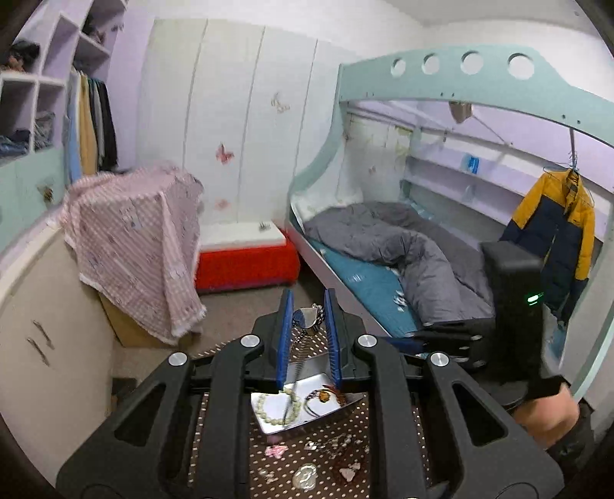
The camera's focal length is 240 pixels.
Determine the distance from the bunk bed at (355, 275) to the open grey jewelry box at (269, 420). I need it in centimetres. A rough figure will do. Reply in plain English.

The direct distance between the bunk bed at (355, 275) and the open grey jewelry box at (269, 420) works out to 96 centimetres.

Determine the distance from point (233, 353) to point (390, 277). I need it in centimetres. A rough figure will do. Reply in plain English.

The direct distance between point (233, 353) and point (390, 277) works out to 122 centimetres.

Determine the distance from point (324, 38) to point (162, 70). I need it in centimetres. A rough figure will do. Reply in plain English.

The direct distance between point (324, 38) and point (162, 70) works out to 115 centimetres.

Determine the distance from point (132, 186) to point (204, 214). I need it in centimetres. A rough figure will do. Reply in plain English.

The direct distance between point (132, 186) and point (204, 214) works out to 76 centimetres.

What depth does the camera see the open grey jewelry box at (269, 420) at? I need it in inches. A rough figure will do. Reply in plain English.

The z-distance from the camera to the open grey jewelry box at (269, 420) is 10 inches.

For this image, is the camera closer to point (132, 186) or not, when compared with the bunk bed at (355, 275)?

Yes.

